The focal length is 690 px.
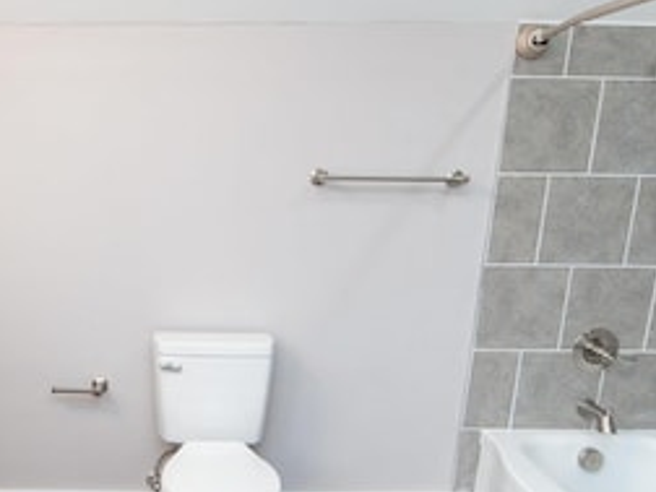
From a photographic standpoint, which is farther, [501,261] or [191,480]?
[501,261]

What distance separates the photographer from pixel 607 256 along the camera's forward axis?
8.51 feet

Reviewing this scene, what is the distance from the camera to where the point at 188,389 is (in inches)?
82.5

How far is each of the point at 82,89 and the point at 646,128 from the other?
1.77 metres

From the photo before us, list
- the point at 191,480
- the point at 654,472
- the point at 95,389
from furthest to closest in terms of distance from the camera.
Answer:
the point at 654,472 > the point at 95,389 > the point at 191,480

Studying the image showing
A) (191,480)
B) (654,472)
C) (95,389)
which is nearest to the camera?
(191,480)

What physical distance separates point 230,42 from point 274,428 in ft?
4.19

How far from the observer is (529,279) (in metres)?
2.54

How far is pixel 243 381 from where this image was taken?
2.14 metres

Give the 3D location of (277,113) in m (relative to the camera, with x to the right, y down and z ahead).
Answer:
(-0.18, -0.41, 2.25)

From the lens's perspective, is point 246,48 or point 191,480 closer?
point 191,480

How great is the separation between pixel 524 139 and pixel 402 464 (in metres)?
1.16

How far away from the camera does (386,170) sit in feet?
7.75

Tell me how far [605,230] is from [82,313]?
5.68ft

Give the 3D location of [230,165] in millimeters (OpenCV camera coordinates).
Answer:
(-328, -252, 2225)

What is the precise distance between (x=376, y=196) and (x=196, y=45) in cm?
74

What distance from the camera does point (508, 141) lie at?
2452 mm

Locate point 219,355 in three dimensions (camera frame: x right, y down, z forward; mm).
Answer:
(-345, 344, 2113)

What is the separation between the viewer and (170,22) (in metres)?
2.12

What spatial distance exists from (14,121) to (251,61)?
2.49 feet

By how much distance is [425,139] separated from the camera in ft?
7.83

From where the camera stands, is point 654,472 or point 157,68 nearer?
point 157,68

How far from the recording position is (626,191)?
2.57 metres
